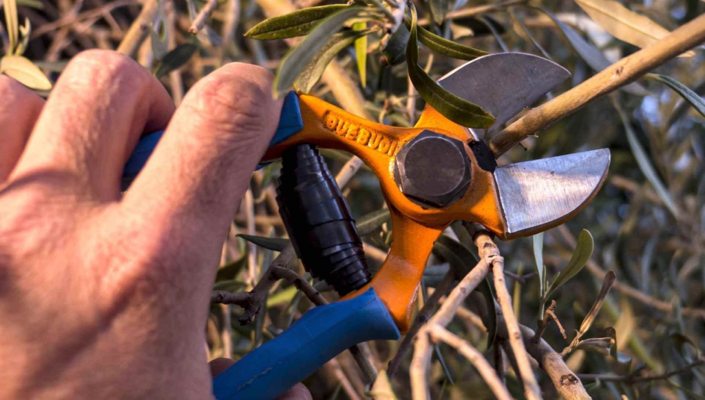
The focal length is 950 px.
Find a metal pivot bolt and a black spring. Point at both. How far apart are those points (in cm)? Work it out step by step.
Metal pivot bolt: at (433, 169), depth: about 27.7 cm
Black spring: at (320, 221), depth: about 27.6 cm
Gap in the image plane: about 3.6 cm
Depth gap = 27.7 - 27.6 = 0.1 cm
Total distance = sqrt(gap in the image plane^2 + depth gap^2) = sqrt(3.6^2 + 0.1^2) = 3.6 cm
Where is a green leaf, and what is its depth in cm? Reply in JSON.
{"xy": [438, 93], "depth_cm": 26.7}
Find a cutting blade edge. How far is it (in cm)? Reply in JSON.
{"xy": [504, 83], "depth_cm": 28.1}
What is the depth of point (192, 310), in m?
0.246
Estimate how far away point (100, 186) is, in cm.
25.3
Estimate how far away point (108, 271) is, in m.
0.240
